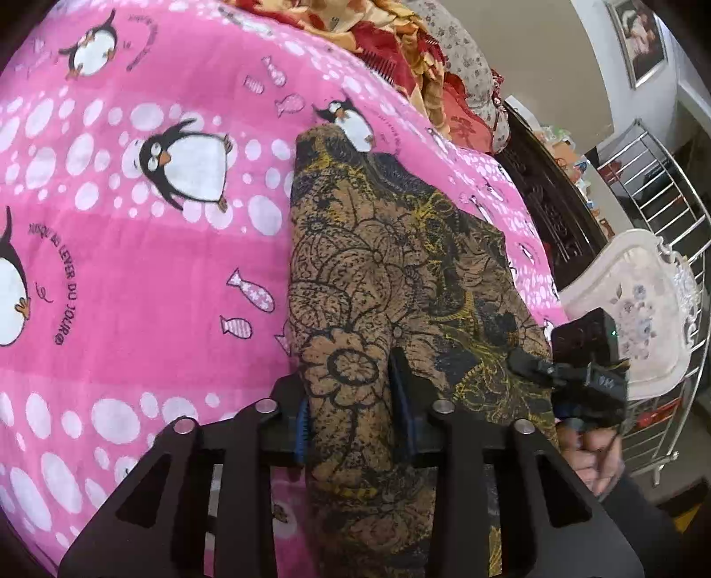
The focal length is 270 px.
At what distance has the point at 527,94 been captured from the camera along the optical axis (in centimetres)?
101.6

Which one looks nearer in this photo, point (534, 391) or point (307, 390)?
point (307, 390)

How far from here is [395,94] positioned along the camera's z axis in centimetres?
31.3

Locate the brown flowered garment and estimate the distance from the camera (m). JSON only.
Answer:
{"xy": [391, 267], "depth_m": 0.135}

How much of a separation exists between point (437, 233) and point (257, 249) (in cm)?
11.3

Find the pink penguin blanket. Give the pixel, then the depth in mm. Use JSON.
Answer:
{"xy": [133, 267], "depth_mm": 84}

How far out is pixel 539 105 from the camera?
106.8cm

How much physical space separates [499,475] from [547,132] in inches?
74.56

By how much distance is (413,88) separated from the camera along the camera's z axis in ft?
1.838

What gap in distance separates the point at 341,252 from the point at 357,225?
1.8 cm

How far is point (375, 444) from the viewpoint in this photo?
86 mm

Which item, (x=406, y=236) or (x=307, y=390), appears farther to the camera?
(x=406, y=236)

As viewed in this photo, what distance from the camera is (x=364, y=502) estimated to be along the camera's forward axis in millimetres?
77

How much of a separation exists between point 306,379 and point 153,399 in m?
0.059

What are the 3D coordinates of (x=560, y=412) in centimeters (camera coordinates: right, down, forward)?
(19.9, 11.5, 18.6)

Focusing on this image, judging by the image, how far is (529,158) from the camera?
1016mm

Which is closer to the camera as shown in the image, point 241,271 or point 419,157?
point 241,271

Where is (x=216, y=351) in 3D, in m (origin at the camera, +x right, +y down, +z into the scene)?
(-0.054, 0.024, 0.098)

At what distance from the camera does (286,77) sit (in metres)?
0.132
